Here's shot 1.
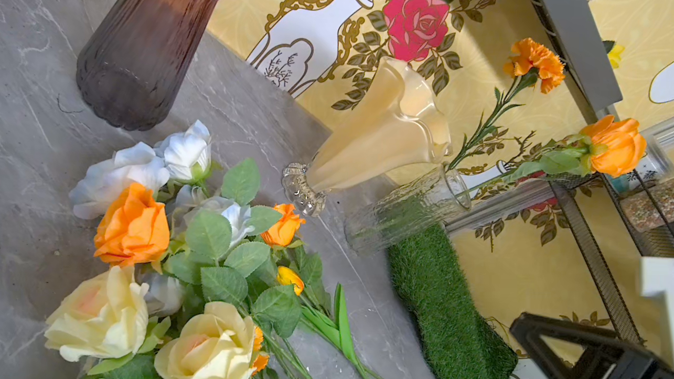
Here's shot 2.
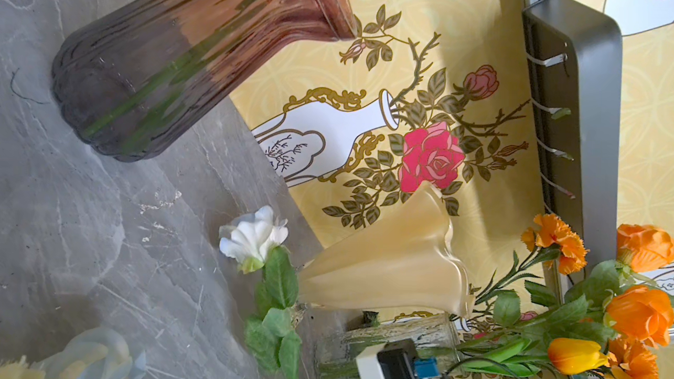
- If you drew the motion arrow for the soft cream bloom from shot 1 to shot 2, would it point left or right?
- right
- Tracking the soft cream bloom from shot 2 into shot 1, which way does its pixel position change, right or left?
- left
